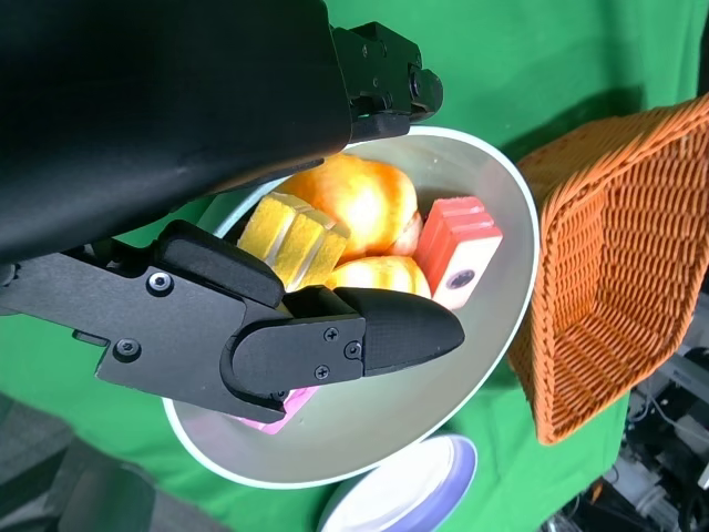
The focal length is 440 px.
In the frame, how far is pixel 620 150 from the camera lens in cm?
25.7

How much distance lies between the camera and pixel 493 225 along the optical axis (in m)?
0.235

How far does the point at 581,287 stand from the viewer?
440 mm

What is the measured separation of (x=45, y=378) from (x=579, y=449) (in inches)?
29.38

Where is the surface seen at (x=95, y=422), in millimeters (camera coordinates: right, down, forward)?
(-170, 99, 273)

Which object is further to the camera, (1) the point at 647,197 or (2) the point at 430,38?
(1) the point at 647,197

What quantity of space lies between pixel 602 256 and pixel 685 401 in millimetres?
1704

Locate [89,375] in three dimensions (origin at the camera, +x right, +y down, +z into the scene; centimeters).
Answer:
(-16.3, 6.5, 25.6)

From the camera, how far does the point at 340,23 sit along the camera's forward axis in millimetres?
225

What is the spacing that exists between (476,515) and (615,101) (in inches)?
22.88

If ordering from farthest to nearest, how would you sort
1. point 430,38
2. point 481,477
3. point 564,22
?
point 481,477
point 564,22
point 430,38

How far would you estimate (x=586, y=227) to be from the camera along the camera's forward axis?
15.70 inches

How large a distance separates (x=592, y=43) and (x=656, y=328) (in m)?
0.293

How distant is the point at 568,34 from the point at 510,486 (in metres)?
0.602

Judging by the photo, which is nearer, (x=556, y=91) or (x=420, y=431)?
(x=420, y=431)

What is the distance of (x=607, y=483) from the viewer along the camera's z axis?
2444 mm

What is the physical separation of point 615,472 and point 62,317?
118.22 inches

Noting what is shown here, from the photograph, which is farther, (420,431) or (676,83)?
(676,83)

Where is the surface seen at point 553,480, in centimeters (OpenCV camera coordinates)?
(32.0, 35.7, 71.7)

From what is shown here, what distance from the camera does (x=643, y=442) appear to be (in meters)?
1.716

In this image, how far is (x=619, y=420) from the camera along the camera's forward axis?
0.731 metres

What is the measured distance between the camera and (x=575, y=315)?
46.5 centimetres

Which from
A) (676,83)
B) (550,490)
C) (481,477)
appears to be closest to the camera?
(676,83)
